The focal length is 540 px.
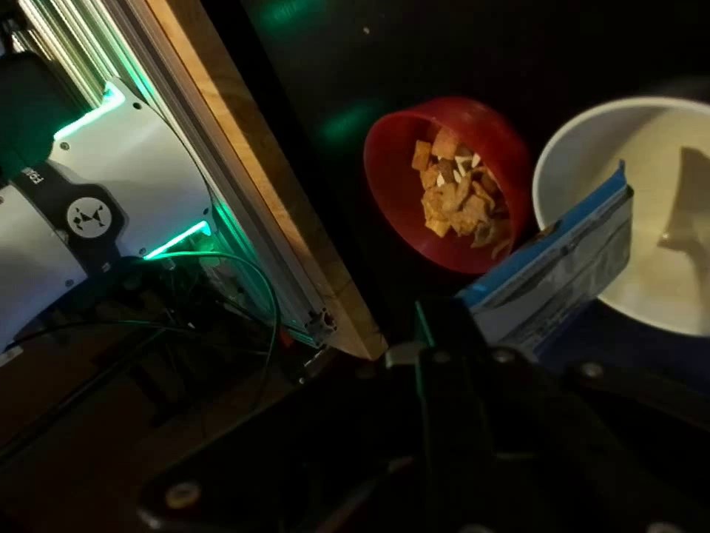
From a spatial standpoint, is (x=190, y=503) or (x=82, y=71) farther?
(x=82, y=71)

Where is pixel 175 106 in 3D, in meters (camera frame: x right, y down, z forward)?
(-0.169, -0.150, 0.510)

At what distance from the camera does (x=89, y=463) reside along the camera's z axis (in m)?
2.01

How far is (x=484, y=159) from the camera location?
0.972 ft

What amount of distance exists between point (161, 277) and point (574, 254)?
68.7 cm

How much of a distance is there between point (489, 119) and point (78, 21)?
1.455ft

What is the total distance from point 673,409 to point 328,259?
0.49m

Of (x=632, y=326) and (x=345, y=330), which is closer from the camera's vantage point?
(x=632, y=326)

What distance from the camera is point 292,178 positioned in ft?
1.80

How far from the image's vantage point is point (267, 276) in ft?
1.99

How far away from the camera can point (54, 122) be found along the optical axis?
71.1cm

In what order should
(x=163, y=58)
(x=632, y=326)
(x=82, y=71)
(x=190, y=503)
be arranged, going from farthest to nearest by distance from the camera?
1. (x=82, y=71)
2. (x=163, y=58)
3. (x=632, y=326)
4. (x=190, y=503)

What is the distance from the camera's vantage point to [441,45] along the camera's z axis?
1.072 ft

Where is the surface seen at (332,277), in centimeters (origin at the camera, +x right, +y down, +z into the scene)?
(-2.5, 1.3, 59.4)

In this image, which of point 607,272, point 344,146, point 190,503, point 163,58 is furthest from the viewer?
point 163,58

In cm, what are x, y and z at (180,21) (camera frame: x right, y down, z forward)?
(-15.2, -21.3, 47.2)

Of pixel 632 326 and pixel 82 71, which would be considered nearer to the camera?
pixel 632 326

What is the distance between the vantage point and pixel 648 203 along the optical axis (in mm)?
271

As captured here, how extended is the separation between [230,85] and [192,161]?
3.40 inches

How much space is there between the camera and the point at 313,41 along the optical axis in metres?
0.41

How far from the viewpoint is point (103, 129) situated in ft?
1.71

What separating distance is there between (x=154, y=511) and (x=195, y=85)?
49.6cm

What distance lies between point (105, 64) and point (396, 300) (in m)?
0.39
